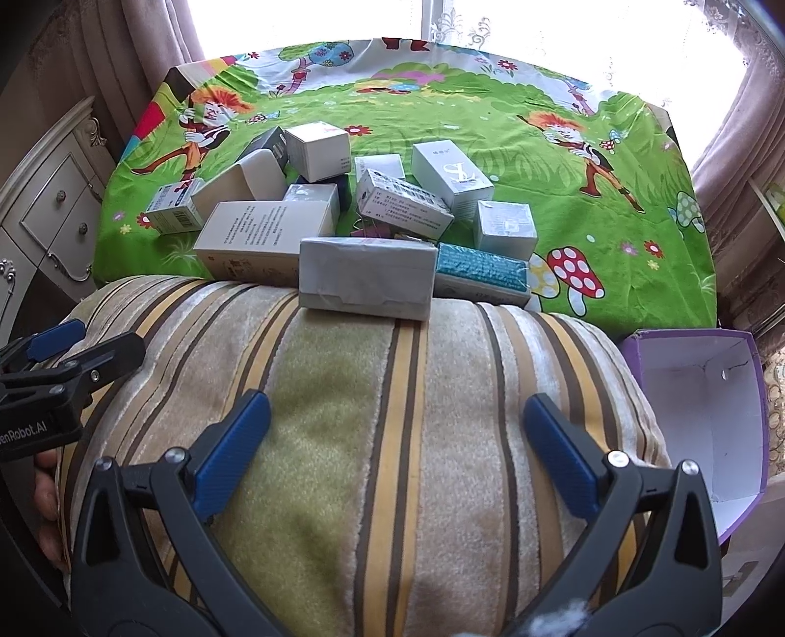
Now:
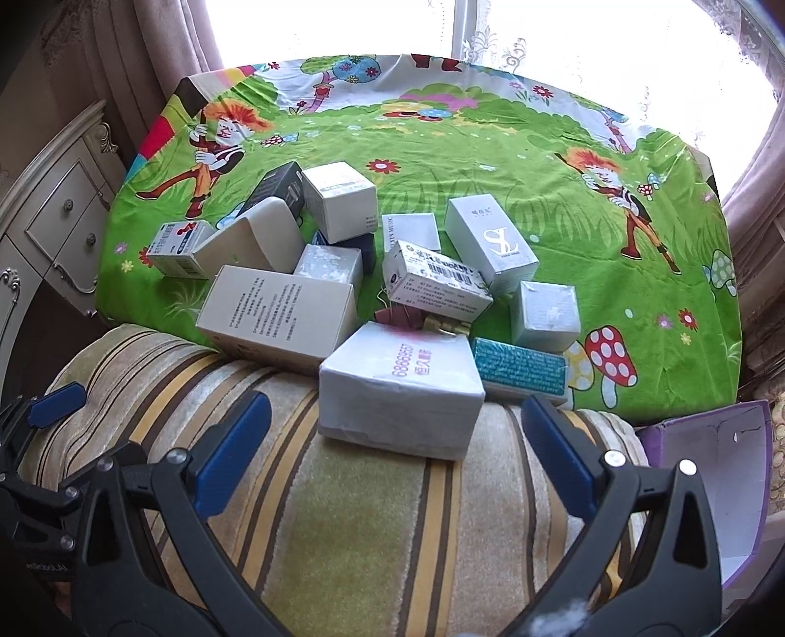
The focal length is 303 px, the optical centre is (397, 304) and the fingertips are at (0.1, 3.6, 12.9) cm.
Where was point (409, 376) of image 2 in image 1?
[374, 243]
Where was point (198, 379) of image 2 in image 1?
[194, 290]
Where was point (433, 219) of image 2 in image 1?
[398, 158]
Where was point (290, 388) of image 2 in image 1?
[275, 289]
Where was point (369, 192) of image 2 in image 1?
[344, 138]
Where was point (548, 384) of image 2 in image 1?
[510, 281]
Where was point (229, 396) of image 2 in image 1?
[222, 297]
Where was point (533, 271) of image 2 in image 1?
[490, 195]
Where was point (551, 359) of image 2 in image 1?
[511, 262]
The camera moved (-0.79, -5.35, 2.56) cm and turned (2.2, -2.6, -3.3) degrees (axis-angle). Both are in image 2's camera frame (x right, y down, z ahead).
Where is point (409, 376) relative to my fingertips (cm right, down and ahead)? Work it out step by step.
In image 1: (374, 243)
Lens distortion: small
Without the rotation = (374, 243) rotated by (-2.2, 2.6, 3.3) degrees = (391, 254)
Disparity in y = 254 - 376 = -122 px
Pixels from centre = 254 - 304 = -50 px
Depth = (focal length × move down - pixels from centre × move ahead) / disparity = (303 × (-5.35) - (-50) × 2.56) / (-122) = (-1621.05 - (-128)) / (-122) = -1493.05 / (-122) = 12.2 cm
Right of the camera = (x - centre x) × depth / focal length = (409 - 397) × 12.2 / 303 = 0.5 cm
Down from the camera = (y - centre y) × depth / focal length = (376 - 304) × 12.2 / 303 = 2.9 cm
Offset = (right, down, depth) - fingertips = (0.5, 2.9, 12.2) - (0.1, 3.6, 12.9) = (0.4, -0.7, -0.7) cm
Is that point where the fingertips would close? yes
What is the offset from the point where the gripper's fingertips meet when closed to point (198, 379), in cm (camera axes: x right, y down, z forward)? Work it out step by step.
In image 1: (194, 290)
Lens distortion: too large to triangulate
Estimated depth ≈ 14.5 cm
Right of the camera ≈ -11.6 cm
Down from the camera ≈ 4.4 cm
Offset = (right, down, depth) - fingertips = (-11.6, 4.4, 14.5) - (0.1, 3.6, 12.9) = (-11.7, 0.8, 1.6) cm
Is that point where the fingertips would close? no
